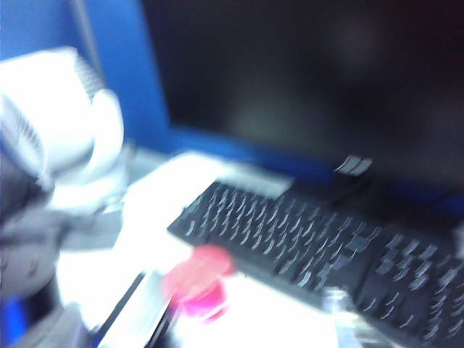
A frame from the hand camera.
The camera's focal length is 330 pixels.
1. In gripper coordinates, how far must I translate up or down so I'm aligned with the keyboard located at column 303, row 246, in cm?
down by 23.3 centimeters
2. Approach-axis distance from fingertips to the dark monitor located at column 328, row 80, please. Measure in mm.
305 millimeters
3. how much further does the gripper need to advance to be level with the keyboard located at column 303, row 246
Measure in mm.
264 millimeters
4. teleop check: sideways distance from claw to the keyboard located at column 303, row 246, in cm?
right by 9.3 centimeters
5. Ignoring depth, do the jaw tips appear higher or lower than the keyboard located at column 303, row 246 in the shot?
lower
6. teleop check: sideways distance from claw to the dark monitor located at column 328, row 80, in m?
right by 0.104 meters
